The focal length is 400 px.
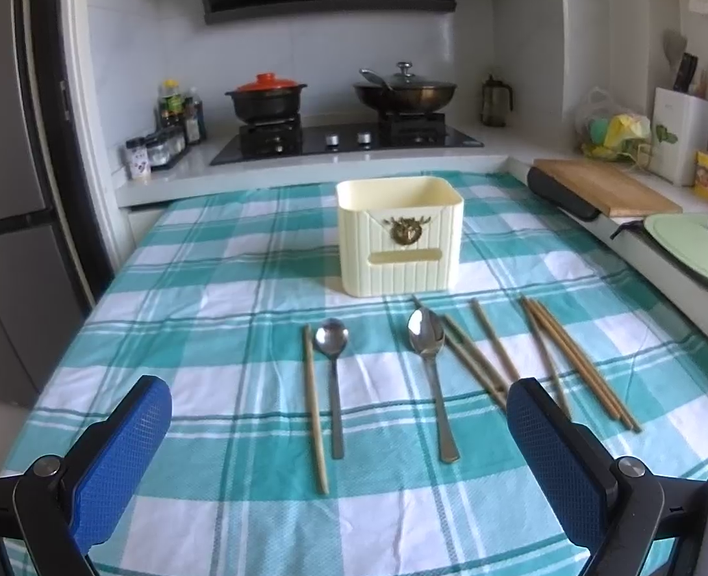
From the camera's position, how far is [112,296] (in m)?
0.560

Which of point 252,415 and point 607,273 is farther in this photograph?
point 607,273

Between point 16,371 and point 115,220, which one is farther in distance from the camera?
point 16,371

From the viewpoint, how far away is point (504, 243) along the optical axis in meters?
0.654

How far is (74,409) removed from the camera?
1.172ft

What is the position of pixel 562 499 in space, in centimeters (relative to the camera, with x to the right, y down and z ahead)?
(4.9, 5.0, 7.6)

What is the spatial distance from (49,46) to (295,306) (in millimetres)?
848

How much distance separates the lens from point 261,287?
22.48 inches

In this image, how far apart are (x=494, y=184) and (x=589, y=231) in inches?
11.66

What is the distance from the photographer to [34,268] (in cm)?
89.3

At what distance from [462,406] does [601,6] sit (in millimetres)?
1223

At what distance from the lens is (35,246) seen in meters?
0.859

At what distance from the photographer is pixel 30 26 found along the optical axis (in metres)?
0.554

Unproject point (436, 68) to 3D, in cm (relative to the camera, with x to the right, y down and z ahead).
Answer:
(32.2, -82.1, 133.2)

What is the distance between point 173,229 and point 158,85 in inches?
29.96

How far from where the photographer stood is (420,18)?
122.7 cm

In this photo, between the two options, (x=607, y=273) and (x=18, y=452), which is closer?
(x=18, y=452)

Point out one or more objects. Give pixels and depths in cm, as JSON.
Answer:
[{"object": "checked tablecloth", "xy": [223, 285], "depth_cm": 57.9}, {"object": "single chopstick", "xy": [314, 408], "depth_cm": 37.5}, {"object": "cream utensil holder", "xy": [399, 246], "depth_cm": 50.4}]
